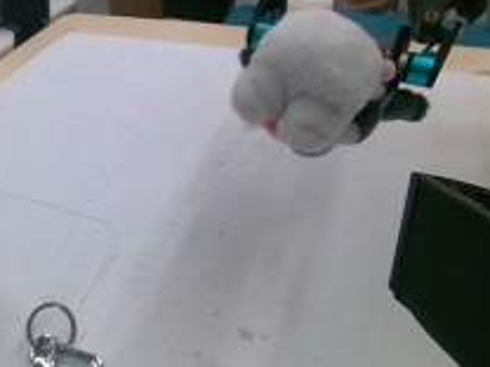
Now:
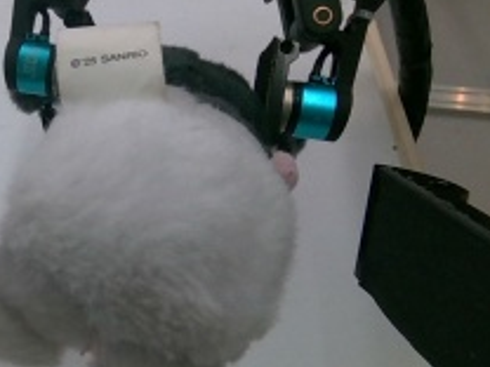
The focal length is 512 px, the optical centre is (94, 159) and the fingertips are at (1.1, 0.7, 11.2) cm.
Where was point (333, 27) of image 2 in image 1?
[437, 22]
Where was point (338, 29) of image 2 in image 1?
[440, 24]
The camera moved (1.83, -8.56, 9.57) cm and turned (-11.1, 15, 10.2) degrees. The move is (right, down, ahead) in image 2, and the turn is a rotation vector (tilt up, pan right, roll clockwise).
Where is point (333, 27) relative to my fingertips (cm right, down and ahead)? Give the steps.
In image 1: (437, 22)
Lens distortion: small
Without the rotation = (437, 22) rotated by (11.1, -15, -10.2) degrees = (252, -113)
Shift in y = -113 − 27 = -140 px
Pixels from centre = -113 − 159 = -272 px
Depth = (focal length × move down − pixels from centre × move ahead) / shift = (512 × (-8.56) − (-272) × 9.57) / (-140) = (-4382.72 − (-2603.04)) / (-140) = -1779.68 / (-140) = 12.7 cm
Right of the camera = (x − centre x) × depth / focal length = (333 − 94) × 12.7 / 512 = 5.9 cm
Down from the camera = (y − centre y) × depth / focal length = (27 − 159) × 12.7 / 512 = -3.3 cm
From the fingertips = (right, down, depth) − fingertips = (5.9, -3.3, 12.7) − (1.1, 0.7, 11.2) = (4.8, -4.0, 1.5) cm
Would the fingertips close on that exact spot? no
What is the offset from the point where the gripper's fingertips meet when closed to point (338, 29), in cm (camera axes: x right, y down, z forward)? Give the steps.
In image 1: (440, 24)
Lens distortion: small
Without the rotation = (440, 24) rotated by (11.1, -15, -10.2) degrees = (255, -111)
Shift in y = -111 − 29 = -140 px
Pixels from centre = -111 − 159 = -270 px
Depth = (focal length × move down − pixels from centre × move ahead) / shift = (512 × (-8.56) − (-270) × 9.57) / (-140) = (-4382.72 − (-2583.9)) / (-140) = -1798.82 / (-140) = 12.8 cm
Right of the camera = (x − centre x) × depth / focal length = (338 − 94) × 12.8 / 512 = 6.1 cm
Down from the camera = (y − centre y) × depth / focal length = (29 − 159) × 12.8 / 512 = -3.2 cm
From the fingertips = (right, down, depth) − fingertips = (6.1, -3.2, 12.8) − (1.1, 0.7, 11.2) = (5.0, -3.9, 1.6) cm
Would the fingertips close on that exact spot? no
